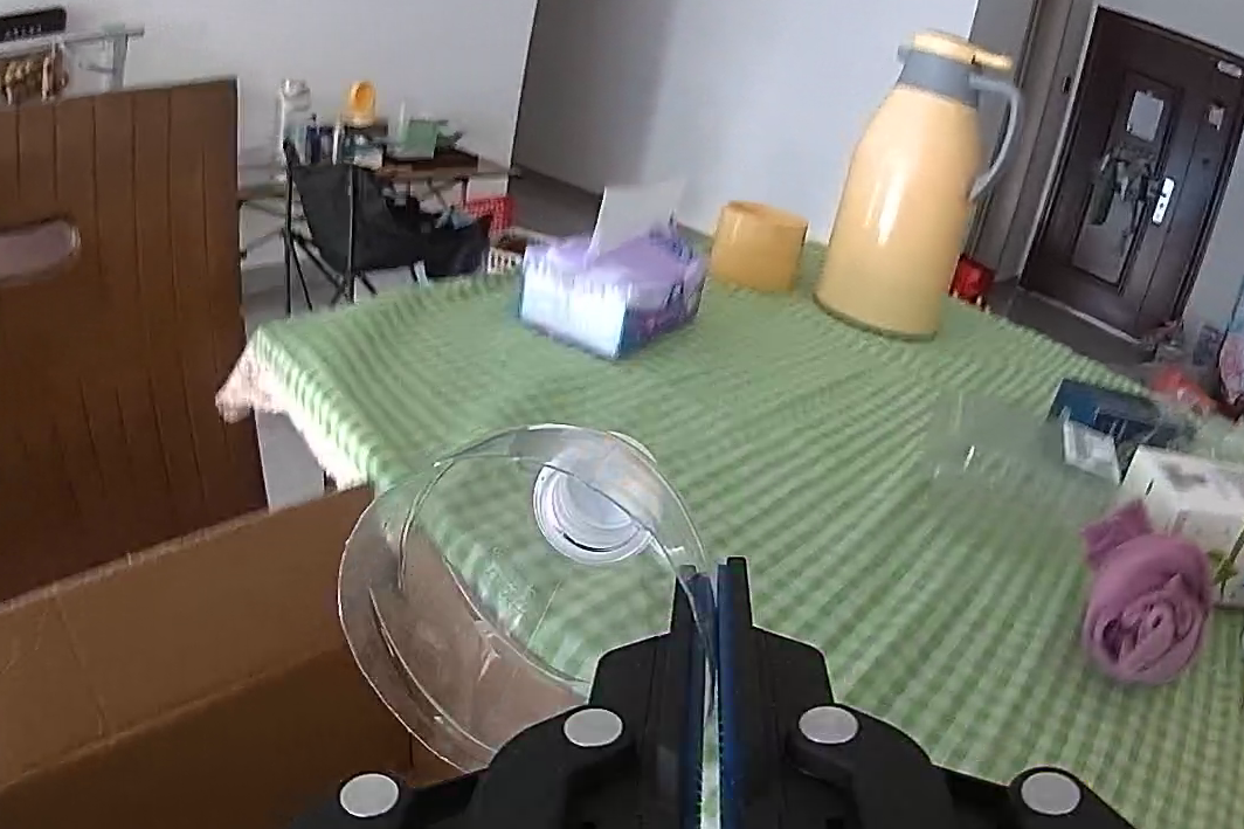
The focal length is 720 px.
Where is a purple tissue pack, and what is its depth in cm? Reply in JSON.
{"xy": [612, 294], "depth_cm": 51.4}
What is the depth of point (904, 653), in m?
0.32
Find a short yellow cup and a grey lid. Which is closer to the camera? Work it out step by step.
Short yellow cup: pixel (759, 247), depth ≈ 74.1 cm
Grey lid: pixel (935, 75), depth ≈ 63.5 cm
Comparison: 63.5 < 74.1
Closer to the camera: grey lid
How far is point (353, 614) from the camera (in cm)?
13.1
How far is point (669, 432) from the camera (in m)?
0.46
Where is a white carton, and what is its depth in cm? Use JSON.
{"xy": [1241, 510], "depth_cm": 35.9}
